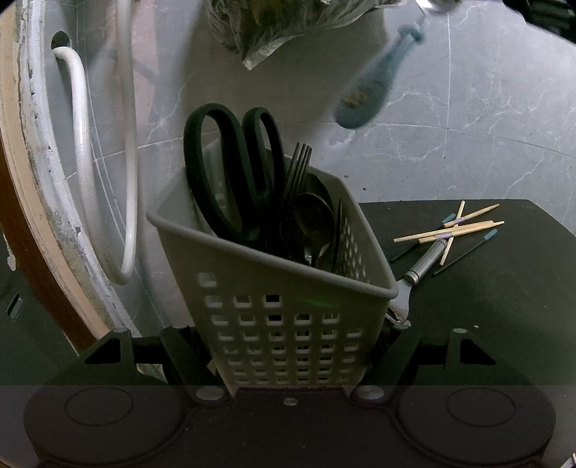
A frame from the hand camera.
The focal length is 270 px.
I'd like the distance from the camera to the metal-handled utensil at pixel (418, 267). Spell it out.
Two hundred eighty-six millimetres
If you measured from the camera, would the grey perforated utensil basket at pixel (283, 310) or the surface at (425, 173) be closer?
The grey perforated utensil basket at pixel (283, 310)
The dark table at pixel (506, 307) and the blue-handled spoon at pixel (375, 84): which one is nearer to the camera?
The dark table
